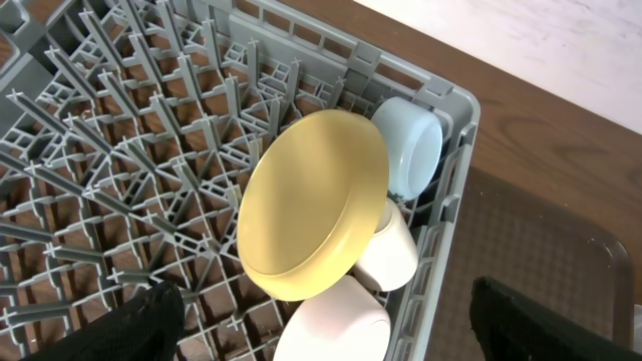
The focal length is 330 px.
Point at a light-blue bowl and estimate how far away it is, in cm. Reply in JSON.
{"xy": [413, 149], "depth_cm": 31.8}
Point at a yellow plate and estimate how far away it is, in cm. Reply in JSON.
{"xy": [316, 202], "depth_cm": 26.0}
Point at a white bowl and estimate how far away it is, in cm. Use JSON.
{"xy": [336, 326], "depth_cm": 25.6}
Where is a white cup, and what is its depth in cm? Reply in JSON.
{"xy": [393, 254], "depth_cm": 31.0}
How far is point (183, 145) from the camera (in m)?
0.394
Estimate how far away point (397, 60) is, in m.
0.379
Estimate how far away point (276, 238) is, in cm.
27.9
